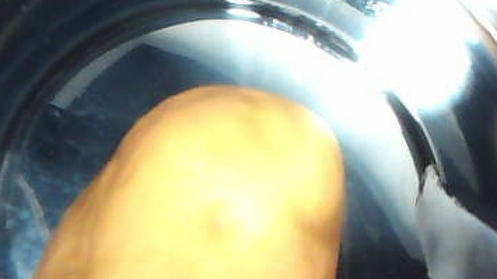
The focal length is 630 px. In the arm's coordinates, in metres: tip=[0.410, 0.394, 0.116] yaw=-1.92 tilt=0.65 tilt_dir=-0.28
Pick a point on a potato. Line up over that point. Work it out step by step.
Potato: pixel (198, 246)
Where the gripper would land: (198, 191)
Gap right in the image ≈ 0.001 m
Gap up in the image ≈ -0.010 m
Image right, in the arm's axes = (cos(yaw), sin(yaw)) = (cos(-1.92), sin(-1.92)) = (-0.342, -0.940)
Image up, in the arm's axes = (-sin(yaw), cos(yaw)) = (0.940, -0.342)
Move = gap right × image right + gap up × image up = 0.001 × (-0.342, -0.940) + (-0.010) × (0.940, -0.342) = (-0.010, 0.002) m
New position = tip + move = (0.410, 0.394) + (-0.010, 0.002) = (0.400, 0.396) m
Length of the move = √((-0.010)² + 0.002²) = 0.010 m
Already lined up (within 0.02 m)? 0.010 < 0.02, so yes
